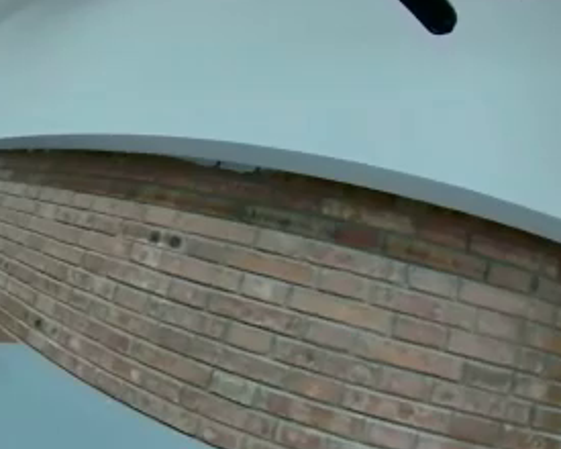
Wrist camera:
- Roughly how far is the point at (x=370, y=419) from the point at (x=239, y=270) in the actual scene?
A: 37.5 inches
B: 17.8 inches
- B
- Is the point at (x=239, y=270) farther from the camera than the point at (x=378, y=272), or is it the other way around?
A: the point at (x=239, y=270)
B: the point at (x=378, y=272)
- A
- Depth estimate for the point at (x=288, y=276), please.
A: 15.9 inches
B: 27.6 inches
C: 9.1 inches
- B
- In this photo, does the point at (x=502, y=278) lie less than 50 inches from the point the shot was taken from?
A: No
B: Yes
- B
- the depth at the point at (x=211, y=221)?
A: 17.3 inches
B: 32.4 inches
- B
